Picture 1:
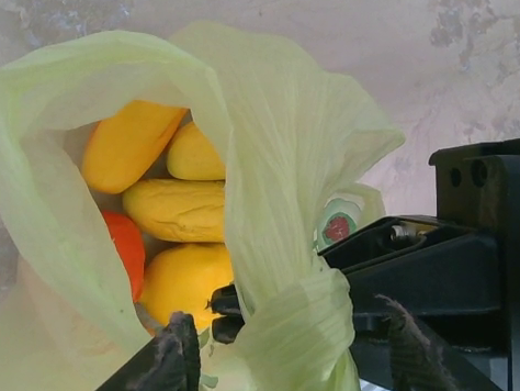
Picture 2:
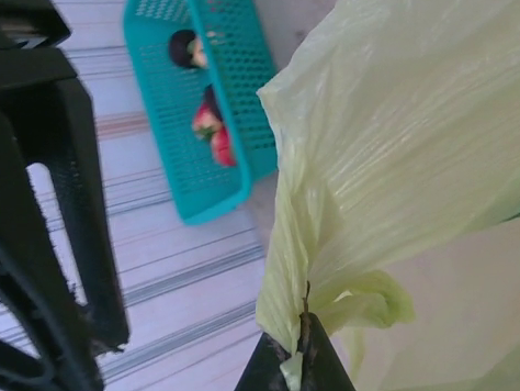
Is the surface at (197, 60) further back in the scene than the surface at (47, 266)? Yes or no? yes
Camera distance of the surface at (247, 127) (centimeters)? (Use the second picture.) about 48 cm
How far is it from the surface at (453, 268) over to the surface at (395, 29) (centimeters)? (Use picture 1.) about 41 cm
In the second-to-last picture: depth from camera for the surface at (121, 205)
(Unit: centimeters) about 34 cm
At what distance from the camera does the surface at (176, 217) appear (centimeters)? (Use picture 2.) about 70 cm
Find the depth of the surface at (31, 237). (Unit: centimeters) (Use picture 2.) about 10 cm
